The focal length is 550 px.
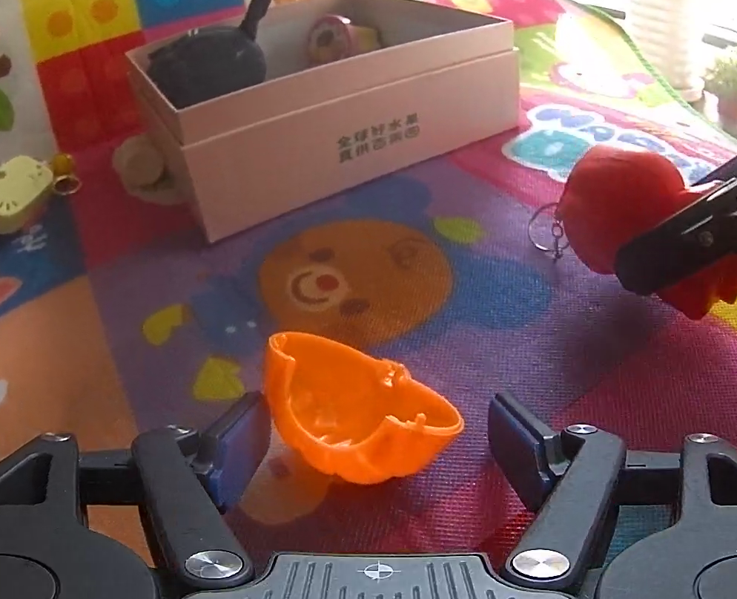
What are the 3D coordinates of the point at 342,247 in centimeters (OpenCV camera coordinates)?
(-1.2, -2.3, 24.9)

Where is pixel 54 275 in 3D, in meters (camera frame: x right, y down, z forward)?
(-0.166, -0.011, 0.260)

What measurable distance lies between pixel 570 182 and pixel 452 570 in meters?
0.162

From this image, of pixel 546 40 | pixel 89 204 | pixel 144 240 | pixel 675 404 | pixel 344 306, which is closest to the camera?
pixel 675 404

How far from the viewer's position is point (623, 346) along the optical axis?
0.184 m

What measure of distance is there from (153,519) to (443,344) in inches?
5.44

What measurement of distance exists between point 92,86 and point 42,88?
0.146ft

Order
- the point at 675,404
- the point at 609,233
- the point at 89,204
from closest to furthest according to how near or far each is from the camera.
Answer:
the point at 675,404 < the point at 609,233 < the point at 89,204

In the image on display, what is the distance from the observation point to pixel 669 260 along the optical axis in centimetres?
15.5

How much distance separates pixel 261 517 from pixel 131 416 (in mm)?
67

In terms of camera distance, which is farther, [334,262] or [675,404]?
[334,262]

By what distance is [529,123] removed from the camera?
0.324 meters

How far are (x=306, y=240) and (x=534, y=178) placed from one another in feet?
0.402

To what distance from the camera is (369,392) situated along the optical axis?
139mm

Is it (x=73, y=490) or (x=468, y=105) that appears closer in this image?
(x=73, y=490)

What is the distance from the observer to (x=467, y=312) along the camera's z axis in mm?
208

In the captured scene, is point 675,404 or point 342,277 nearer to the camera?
point 675,404

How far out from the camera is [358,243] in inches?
9.84

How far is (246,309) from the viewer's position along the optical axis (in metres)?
0.223

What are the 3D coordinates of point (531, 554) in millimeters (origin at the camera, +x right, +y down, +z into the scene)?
(21, 34, 66)

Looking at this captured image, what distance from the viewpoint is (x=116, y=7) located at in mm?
393

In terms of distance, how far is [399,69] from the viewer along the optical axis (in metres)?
0.261

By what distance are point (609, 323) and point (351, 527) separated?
0.119 m
